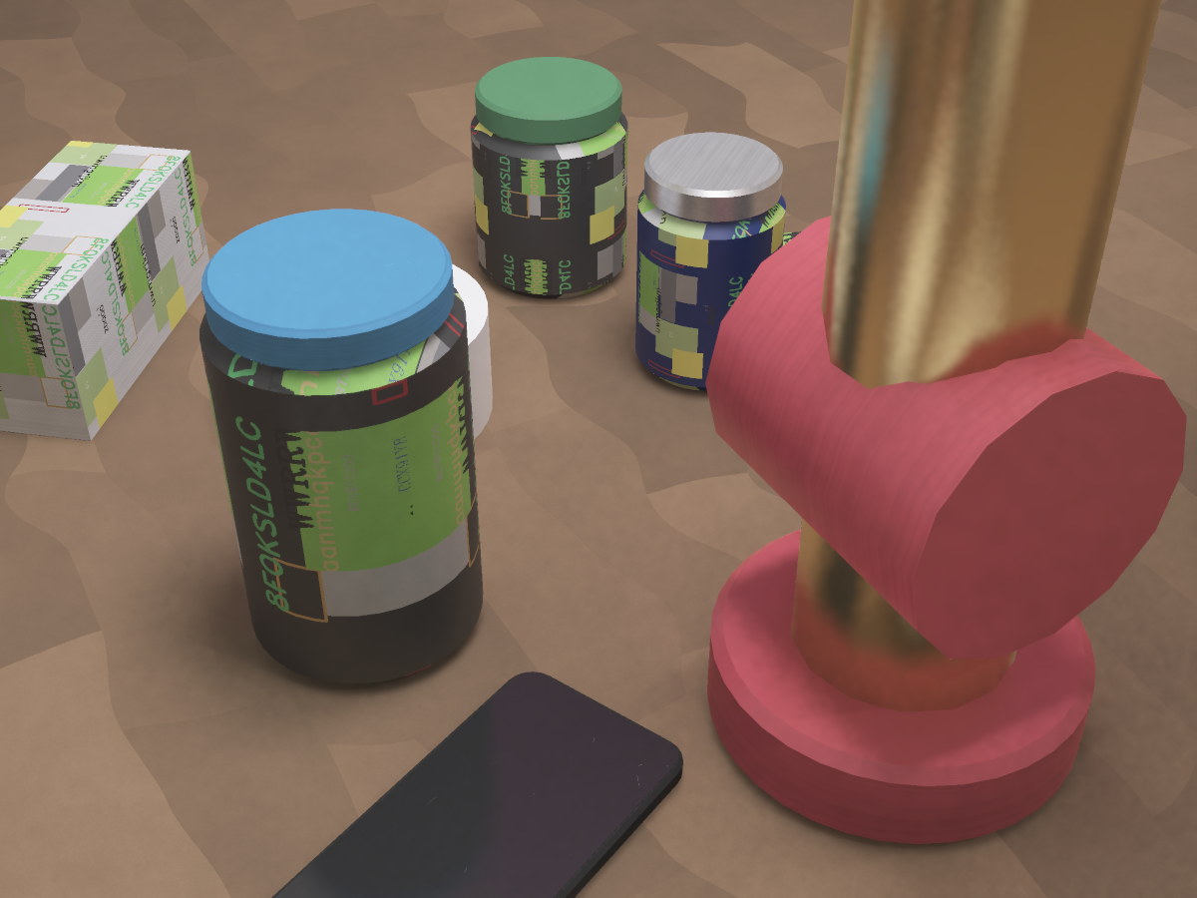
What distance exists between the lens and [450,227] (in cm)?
80.6

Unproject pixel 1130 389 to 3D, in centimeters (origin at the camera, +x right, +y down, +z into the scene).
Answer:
(14.1, -1.6, 41.2)

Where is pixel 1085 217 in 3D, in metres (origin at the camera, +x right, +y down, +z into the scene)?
(0.122, -0.058, 0.389)

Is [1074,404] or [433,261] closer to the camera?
[1074,404]

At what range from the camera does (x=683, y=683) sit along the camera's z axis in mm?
545

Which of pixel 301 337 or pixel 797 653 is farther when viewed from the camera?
pixel 797 653

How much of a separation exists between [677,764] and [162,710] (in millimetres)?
179

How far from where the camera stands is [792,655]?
0.507m

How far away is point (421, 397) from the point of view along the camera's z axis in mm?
479

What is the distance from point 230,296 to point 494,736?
16.7 centimetres

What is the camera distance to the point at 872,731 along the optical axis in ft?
1.575

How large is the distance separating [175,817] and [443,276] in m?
0.193

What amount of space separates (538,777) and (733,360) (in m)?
0.149

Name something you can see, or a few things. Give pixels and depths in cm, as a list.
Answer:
- jar [550,177]: 70.4 cm

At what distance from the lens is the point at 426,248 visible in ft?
1.617

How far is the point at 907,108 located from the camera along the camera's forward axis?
37.6 cm

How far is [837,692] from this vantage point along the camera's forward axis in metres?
0.493
